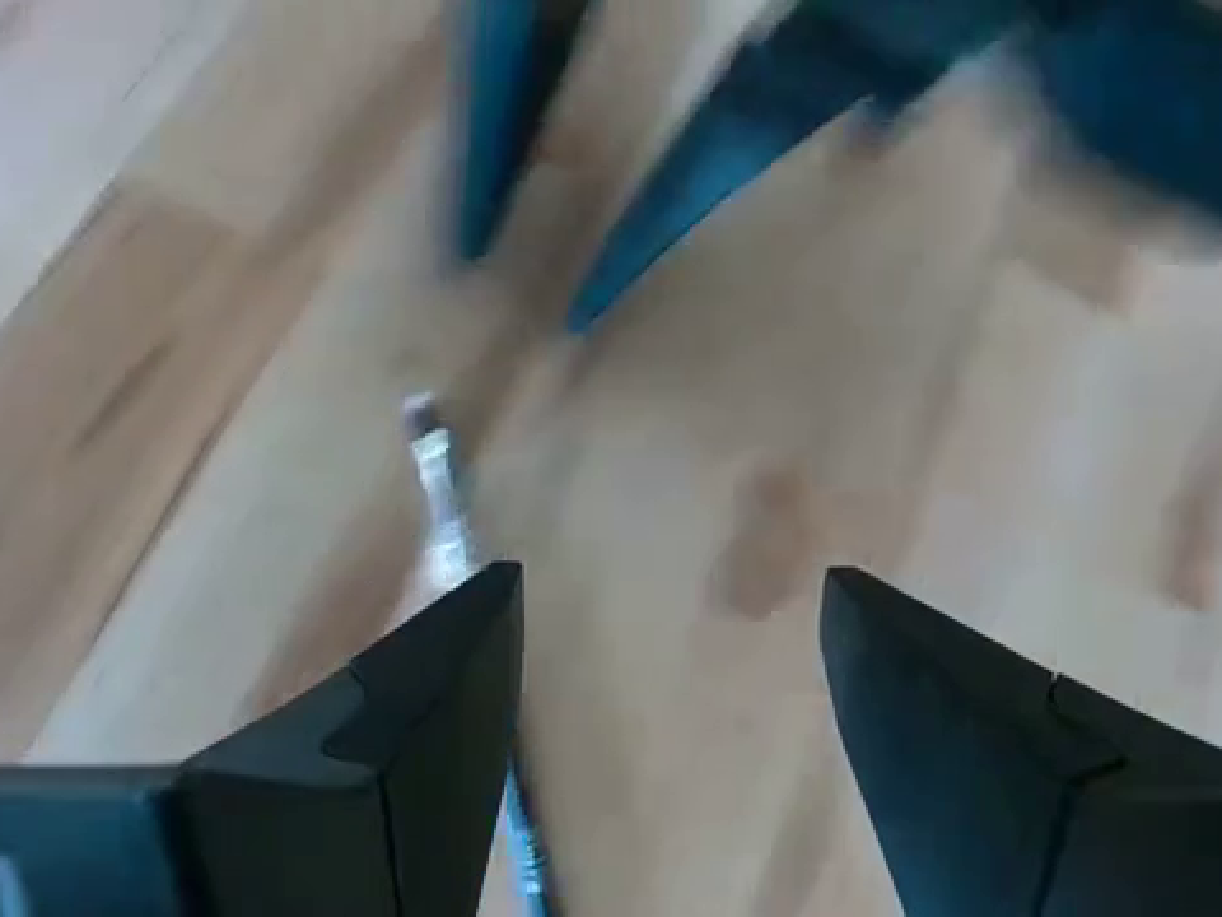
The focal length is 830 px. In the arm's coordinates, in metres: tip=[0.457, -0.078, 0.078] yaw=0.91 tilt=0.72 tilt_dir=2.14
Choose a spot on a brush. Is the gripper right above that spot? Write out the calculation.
Brush: at (441, 497)
Where the gripper would land: (577, 656)
Offset right in the image ≈ -0.030 m
Offset up in the image ≈ 0.030 m
Image right, in the arm's axes = (cos(yaw), sin(yaw)) = (cos(0.91), sin(0.91)) = (0.614, 0.790)
Image up, in the arm's axes = (-sin(yaw), cos(yaw)) = (-0.790, 0.614)
Move = offset right × image right + offset up × image up = -0.030 × (0.614, 0.790) + 0.030 × (-0.790, 0.614) = (-0.042, -0.005) m
Goal = tip + move = (0.457, -0.078) + (-0.042, -0.005) = (0.415, -0.083) m
Distance to move = √((-0.042)² + (-0.005)²) = 0.042 m
Lined up (within 0.02 m)? 0.042 ≥ 0.02, so no
